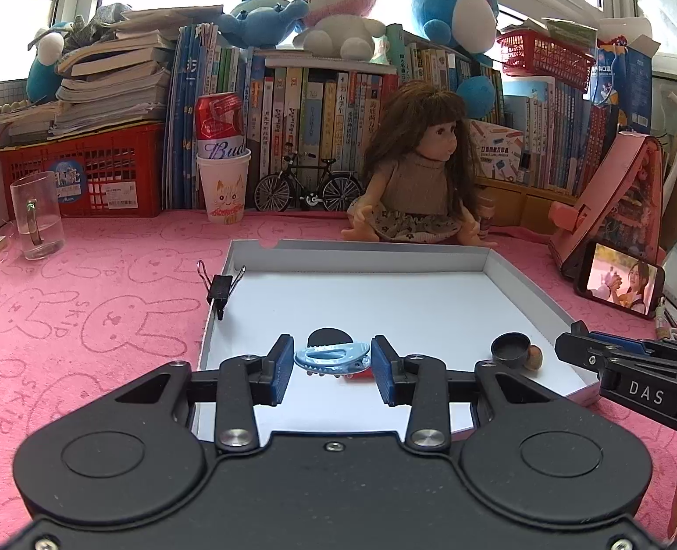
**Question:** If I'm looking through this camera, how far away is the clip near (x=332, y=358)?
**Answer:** ~15.3 centimeters.

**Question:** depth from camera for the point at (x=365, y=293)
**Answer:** ~31.4 centimeters.

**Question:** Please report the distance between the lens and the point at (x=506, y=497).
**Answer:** ~4.1 centimeters.

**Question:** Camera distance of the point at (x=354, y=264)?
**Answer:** ~34.5 centimeters.

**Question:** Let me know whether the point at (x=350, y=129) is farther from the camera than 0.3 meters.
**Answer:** Yep.

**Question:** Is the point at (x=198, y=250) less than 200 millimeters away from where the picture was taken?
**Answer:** Nope.

